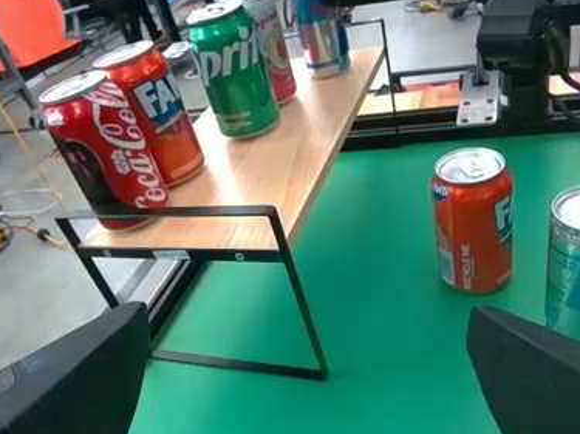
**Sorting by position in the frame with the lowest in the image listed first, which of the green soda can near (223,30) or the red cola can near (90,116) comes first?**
The red cola can

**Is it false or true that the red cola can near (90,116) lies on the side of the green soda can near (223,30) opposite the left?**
False

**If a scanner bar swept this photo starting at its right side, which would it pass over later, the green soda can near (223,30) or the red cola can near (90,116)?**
The red cola can

